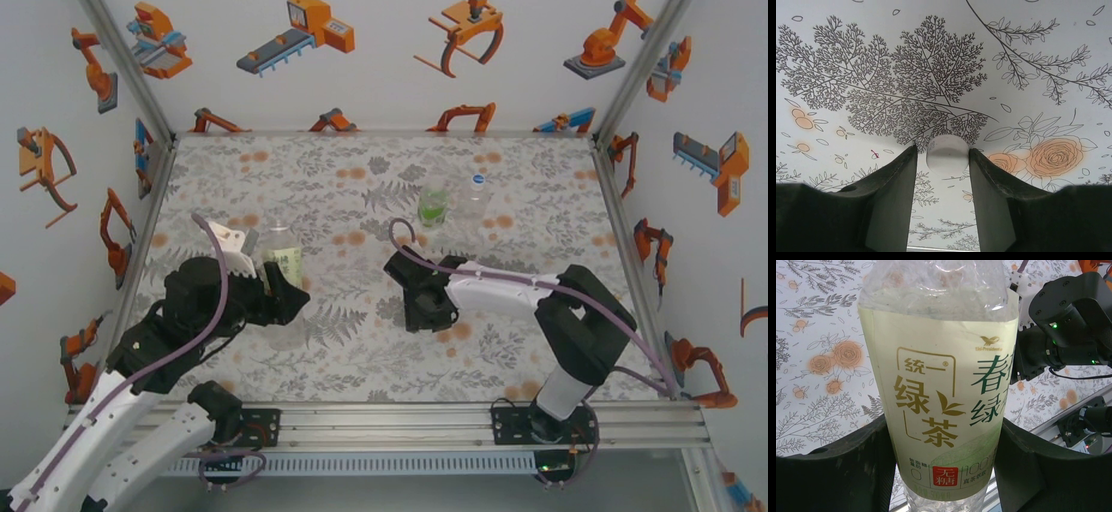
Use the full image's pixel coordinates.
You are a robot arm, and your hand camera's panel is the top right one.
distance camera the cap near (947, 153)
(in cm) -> Approximately 14.0 centimetres
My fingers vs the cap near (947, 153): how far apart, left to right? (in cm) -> Right 0.3 centimetres
